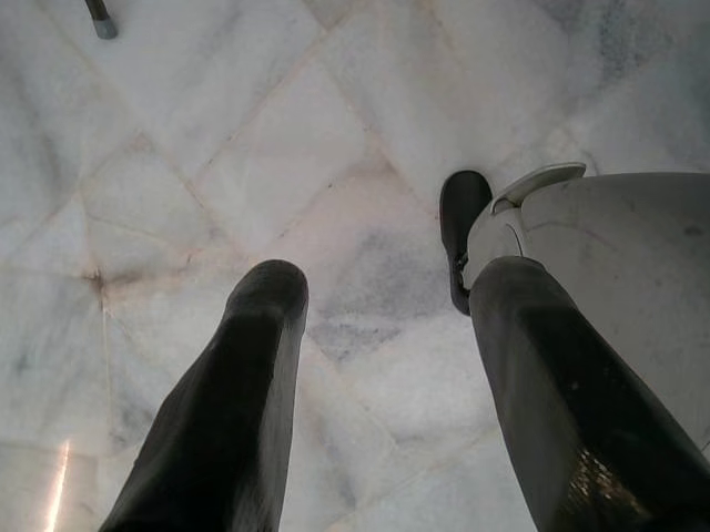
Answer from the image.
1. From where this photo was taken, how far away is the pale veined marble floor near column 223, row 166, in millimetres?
609 millimetres
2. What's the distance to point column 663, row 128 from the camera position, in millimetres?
536 millimetres
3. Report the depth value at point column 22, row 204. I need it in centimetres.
65.5 centimetres
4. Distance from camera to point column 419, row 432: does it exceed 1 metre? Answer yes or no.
no
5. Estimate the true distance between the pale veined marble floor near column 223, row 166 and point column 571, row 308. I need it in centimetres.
59.4 centimetres
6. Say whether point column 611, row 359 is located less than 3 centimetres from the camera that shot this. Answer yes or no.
no
